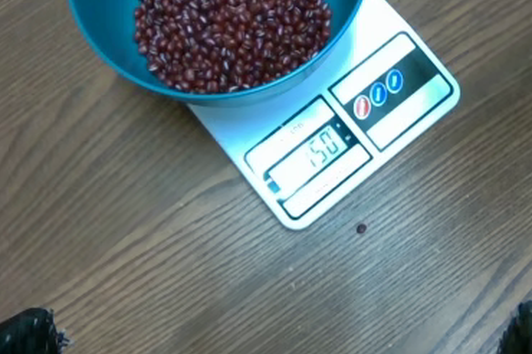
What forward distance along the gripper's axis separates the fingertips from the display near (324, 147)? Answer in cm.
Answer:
21.5 cm
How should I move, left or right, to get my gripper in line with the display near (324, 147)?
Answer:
right
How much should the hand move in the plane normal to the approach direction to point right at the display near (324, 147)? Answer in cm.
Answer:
2.5 cm right / 5.0 cm down
